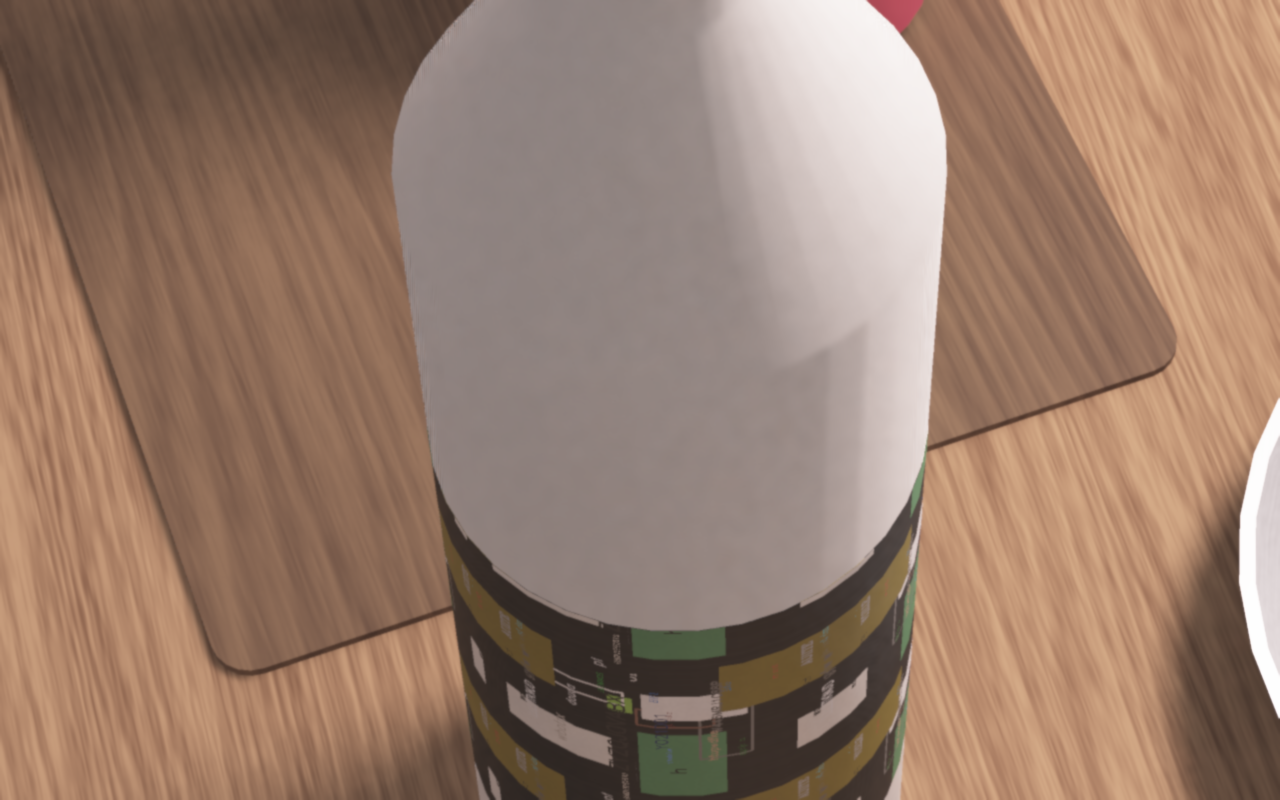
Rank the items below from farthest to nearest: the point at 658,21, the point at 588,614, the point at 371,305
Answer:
1. the point at 371,305
2. the point at 588,614
3. the point at 658,21

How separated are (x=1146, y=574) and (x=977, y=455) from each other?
0.153 feet

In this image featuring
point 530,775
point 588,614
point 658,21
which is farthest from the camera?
point 530,775

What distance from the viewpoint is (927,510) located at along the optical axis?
32.71 inches

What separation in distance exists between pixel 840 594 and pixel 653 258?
107mm

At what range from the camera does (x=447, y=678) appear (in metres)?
0.812

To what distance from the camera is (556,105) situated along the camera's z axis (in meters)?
0.557

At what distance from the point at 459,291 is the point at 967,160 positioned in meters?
0.315

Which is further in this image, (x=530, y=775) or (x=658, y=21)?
(x=530, y=775)

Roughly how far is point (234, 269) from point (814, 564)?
0.881 feet

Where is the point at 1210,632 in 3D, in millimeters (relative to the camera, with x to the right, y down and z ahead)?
(123, 50, 813)

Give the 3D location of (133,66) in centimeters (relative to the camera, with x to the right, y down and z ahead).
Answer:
(-12.1, -7.9, 89.8)

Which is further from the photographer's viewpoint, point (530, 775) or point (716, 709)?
point (530, 775)

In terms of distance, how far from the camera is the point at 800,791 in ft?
2.317

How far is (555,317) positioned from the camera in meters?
0.573

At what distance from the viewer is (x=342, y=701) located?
0.810m

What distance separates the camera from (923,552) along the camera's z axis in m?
0.825

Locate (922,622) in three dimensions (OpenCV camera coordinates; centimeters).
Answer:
(6.1, 4.8, 81.6)

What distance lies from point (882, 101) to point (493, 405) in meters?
0.079

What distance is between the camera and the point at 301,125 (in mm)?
888

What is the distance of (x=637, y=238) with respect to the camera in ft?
1.845

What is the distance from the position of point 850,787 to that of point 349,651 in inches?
5.56

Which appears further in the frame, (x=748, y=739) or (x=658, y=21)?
(x=748, y=739)
